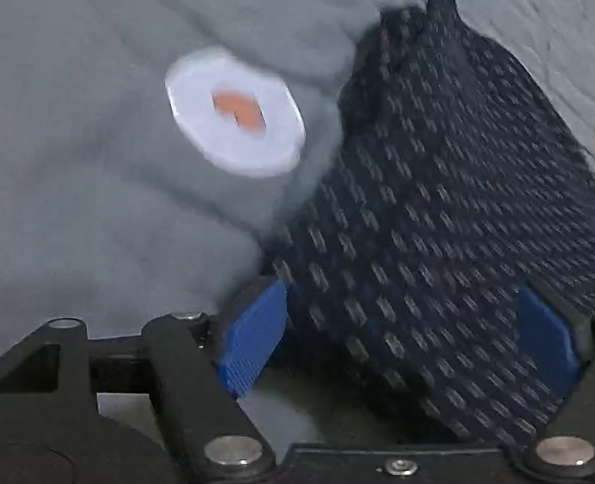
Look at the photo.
I want to know how far pixel (241, 262) is from the camera. Answer in centimeters.
22.1
For this image, determine the depth of the navy patterned garment at (447, 227). Answer in centimeters.
25.3
In terms of distance from the camera, by what margin does pixel (277, 103) exceed pixel (459, 414) (centimeters)?
4.9
Of pixel (238, 120) and pixel (117, 132), which lies nearer to the camera?
pixel (117, 132)
the depth at pixel (324, 242) (centimeters)?
21.2
Could you work out the distance between pixel (277, 103) and the navy patterned garment at (447, 227) (centimeters)?
10.1
